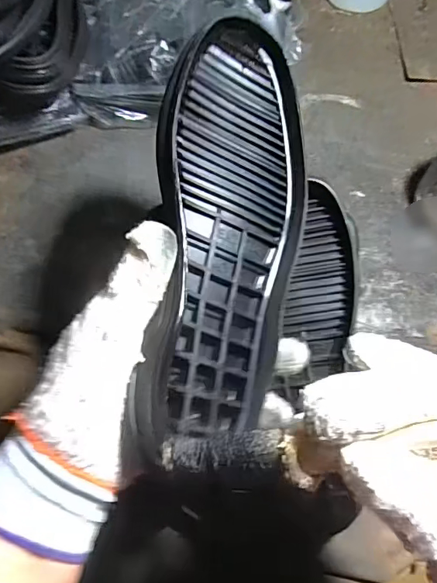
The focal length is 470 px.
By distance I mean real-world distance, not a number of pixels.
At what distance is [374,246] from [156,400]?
1.141 feet

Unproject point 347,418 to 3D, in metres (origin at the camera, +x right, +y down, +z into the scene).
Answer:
(0.053, 0.052, 0.190)

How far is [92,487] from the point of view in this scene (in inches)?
9.39

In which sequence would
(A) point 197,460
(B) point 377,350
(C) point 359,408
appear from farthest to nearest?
1. (B) point 377,350
2. (A) point 197,460
3. (C) point 359,408

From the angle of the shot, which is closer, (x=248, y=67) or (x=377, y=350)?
(x=377, y=350)

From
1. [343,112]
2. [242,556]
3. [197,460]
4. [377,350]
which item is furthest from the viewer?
[343,112]

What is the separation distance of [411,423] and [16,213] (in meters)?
0.467

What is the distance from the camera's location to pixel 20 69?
44.1 centimetres

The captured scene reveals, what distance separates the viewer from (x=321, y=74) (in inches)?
24.08

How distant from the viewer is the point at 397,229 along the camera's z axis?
0.511m

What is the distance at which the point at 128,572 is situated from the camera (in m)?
0.396

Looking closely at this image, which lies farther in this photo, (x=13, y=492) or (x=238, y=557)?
(x=238, y=557)

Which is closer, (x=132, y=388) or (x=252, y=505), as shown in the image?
(x=132, y=388)

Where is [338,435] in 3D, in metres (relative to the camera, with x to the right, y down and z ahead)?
(0.049, 0.058, 0.189)

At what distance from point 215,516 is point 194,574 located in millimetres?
49

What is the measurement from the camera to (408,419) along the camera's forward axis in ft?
0.613

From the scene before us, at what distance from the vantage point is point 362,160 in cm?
54.9

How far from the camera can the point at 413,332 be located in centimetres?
44.8

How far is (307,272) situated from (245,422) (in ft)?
0.527

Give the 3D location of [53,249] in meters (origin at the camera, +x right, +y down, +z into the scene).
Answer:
(-0.175, -0.045, 0.494)

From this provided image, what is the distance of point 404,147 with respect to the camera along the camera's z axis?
556mm

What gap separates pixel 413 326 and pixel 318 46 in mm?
412

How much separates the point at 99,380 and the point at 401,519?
142mm
